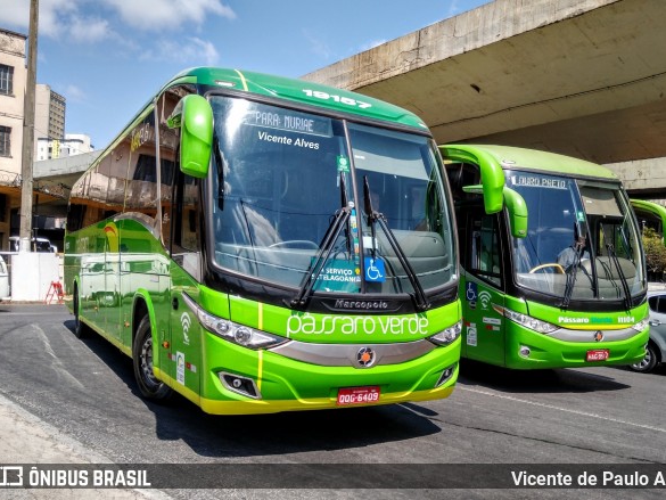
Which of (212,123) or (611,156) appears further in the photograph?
(611,156)

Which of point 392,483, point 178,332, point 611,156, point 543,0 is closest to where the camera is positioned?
point 392,483

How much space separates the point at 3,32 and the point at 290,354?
41.7 m

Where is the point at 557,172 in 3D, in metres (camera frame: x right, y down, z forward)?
(3.23, -1.11, 9.16)

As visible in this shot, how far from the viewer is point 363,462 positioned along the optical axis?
17.0 ft

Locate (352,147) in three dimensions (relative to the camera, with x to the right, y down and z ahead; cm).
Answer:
(18, -93, 579)

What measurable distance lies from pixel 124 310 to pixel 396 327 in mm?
3947

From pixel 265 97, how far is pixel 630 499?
4.32 meters

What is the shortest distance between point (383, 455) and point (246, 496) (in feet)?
4.79

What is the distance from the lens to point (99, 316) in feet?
31.3

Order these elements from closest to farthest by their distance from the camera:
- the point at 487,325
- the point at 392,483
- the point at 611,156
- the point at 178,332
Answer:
1. the point at 392,483
2. the point at 178,332
3. the point at 487,325
4. the point at 611,156

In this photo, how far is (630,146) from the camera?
17.1 metres

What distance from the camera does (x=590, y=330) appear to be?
8.46 meters

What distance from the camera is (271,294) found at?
5043mm

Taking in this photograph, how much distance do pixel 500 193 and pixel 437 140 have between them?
42.9ft

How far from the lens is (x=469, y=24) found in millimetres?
13723

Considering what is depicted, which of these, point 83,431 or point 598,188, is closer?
point 83,431

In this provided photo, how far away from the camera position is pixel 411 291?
5.59 metres

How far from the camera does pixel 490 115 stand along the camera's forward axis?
1627cm

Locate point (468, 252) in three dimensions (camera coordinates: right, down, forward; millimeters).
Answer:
(2008, 34, 9463)

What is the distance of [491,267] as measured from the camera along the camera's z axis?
352 inches

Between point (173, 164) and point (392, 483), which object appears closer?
point (392, 483)

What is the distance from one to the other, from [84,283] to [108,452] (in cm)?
640
